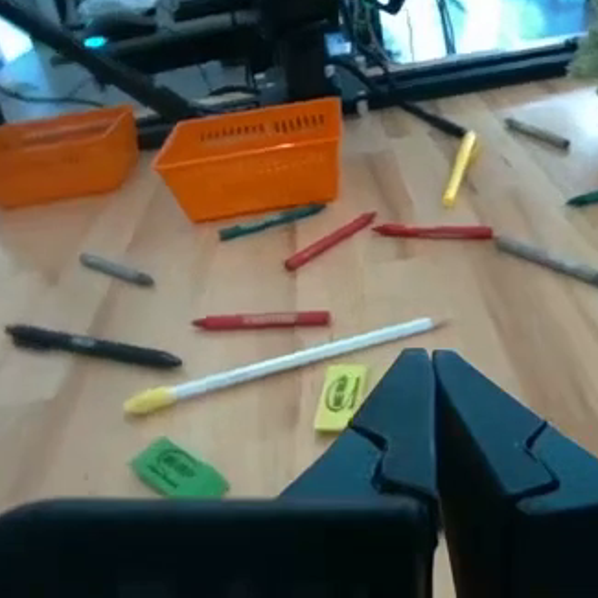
Query: After a quarter turn counterclockwise, is the grey stick near (576, 269) below or above the red crayon near (339, 236)?
Result: above
Query: If the arm adds an item to the left end of the row formed by the red crayon near (339, 236) and the white pencil near (155, 398), which one does it go next to, the red crayon near (339, 236) or the white pencil near (155, 398)?
Result: the white pencil
Query: If you pan a magnifier upward starting at the photo's bottom edge, which of the white pencil near (155, 398) or the red crayon near (339, 236) does it pass over first?
Result: the white pencil
Query: With image x growing to the right, if the target is the grey stick near (576, 269) and the gripper is at the white pencil near (155, 398), is the error (target x minus gripper x) negative or positive?
Result: positive
